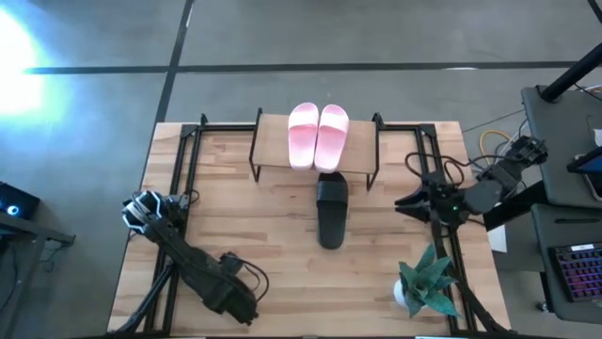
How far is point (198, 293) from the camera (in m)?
0.605
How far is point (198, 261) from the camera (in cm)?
62.2
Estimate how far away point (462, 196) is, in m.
0.693
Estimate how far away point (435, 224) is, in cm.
65.4
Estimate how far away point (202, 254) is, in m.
0.788
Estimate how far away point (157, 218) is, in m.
0.621
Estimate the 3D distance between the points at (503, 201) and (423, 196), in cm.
17.0
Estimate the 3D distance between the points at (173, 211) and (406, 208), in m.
0.667
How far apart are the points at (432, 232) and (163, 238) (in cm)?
57.8
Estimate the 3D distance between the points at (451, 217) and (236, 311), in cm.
66.6
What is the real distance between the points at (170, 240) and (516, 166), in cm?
79.7
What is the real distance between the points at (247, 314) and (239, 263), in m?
0.157
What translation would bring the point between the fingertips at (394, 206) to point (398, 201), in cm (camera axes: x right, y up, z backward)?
1.1, 1.2, -0.3
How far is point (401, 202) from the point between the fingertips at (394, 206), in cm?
2.0
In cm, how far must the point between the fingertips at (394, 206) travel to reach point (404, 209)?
3.4
